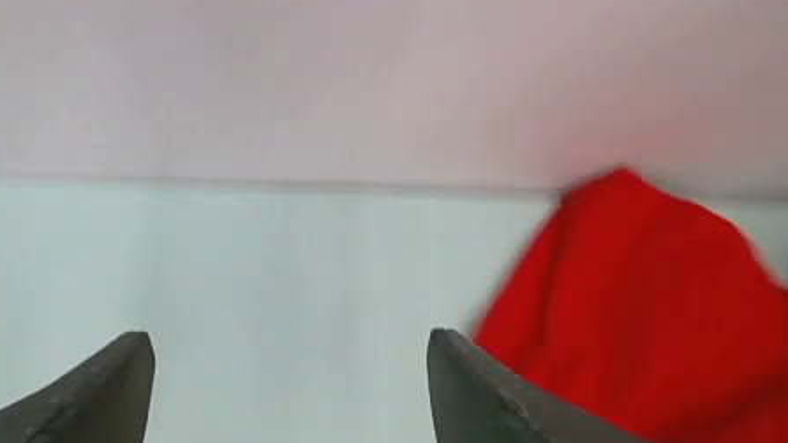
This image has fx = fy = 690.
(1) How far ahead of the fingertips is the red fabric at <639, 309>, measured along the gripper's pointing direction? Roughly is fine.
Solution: The approach depth from the fingertips to the red fabric at <639, 309> is about 16 centimeters.
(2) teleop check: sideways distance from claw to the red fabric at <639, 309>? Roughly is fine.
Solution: Relative to the jaws, the side-to-side position of the red fabric at <639, 309> is 21 centimeters right.
